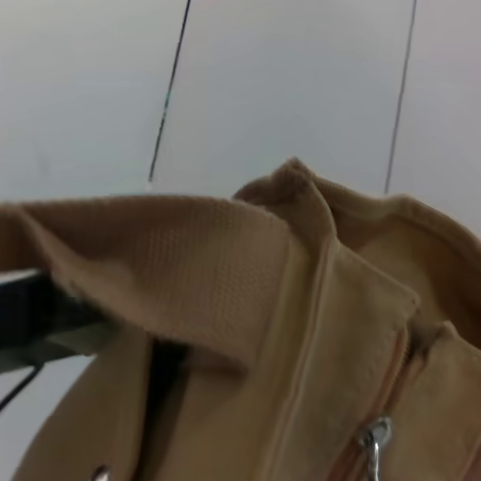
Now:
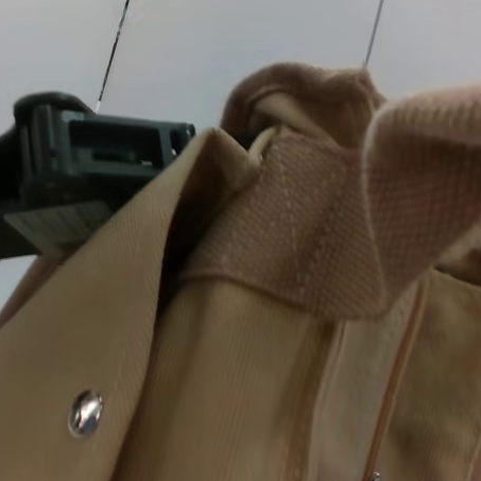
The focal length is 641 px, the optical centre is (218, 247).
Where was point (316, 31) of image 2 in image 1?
[351, 114]
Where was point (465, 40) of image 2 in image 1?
out of view
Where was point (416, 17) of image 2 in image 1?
[446, 93]
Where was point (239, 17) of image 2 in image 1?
[277, 109]
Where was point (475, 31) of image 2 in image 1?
out of view
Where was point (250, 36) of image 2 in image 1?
[288, 125]
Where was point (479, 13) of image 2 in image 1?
out of view
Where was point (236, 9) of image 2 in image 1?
[273, 101]
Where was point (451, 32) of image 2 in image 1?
out of view
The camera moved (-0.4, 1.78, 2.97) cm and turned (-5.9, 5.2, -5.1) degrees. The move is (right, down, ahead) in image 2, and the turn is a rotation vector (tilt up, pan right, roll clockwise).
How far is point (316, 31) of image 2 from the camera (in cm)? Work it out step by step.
Match in image 1: (351, 114)
Lens distortion: small
Corrected for the turn = (351, 114) rotated by (5.9, -5.2, 5.1) degrees = (308, 56)
Parallax in y = 56 - 31 = 25 px
Pixels from centre = 56 - 247 = -191 px
Depth = (focal length * move down - pixels from centre * move ahead) / parallax = (641 * 1.78 - (-191) * 2.97) / 25 = (1140.98 - (-567.27)) / 25 = 1708.25 / 25 = 68.3 cm
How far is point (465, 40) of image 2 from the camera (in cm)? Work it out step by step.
Match in image 1: out of view, so can't triangulate
Depth by eye ≈ 62.7 cm
